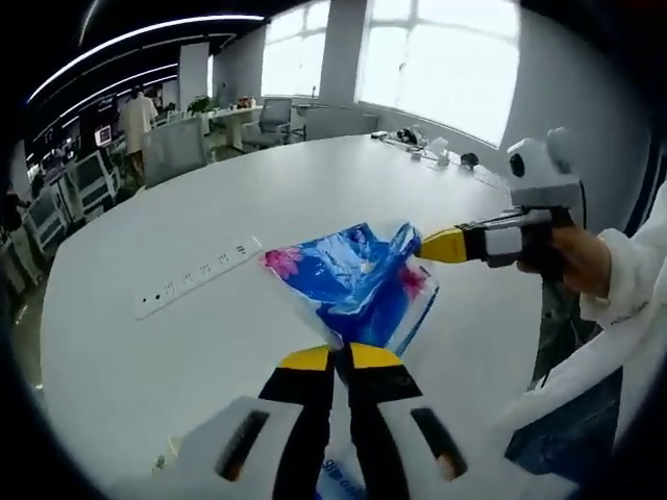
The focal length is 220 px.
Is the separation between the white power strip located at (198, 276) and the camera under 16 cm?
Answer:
nope
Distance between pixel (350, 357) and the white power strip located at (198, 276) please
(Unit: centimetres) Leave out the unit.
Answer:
36.0
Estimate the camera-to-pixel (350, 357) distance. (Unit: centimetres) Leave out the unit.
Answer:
9.3
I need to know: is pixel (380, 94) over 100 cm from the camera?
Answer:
yep
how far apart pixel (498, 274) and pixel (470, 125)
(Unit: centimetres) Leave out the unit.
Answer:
186.7
